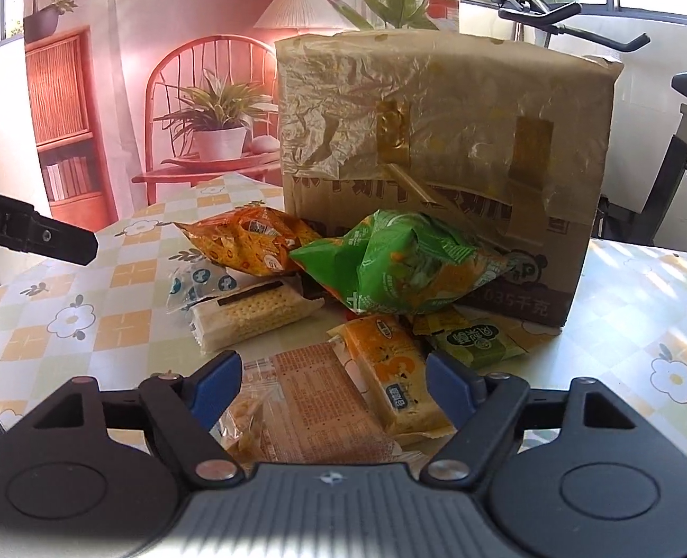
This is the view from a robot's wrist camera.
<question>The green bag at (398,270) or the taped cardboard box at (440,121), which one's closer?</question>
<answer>the green bag</answer>
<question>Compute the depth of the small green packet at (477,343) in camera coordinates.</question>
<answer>27.3 cm</answer>
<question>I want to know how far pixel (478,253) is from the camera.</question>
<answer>25.1 cm</answer>
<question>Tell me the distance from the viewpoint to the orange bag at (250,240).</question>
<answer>31.0 cm</answer>
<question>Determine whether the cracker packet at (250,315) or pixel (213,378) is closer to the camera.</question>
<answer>pixel (213,378)</answer>
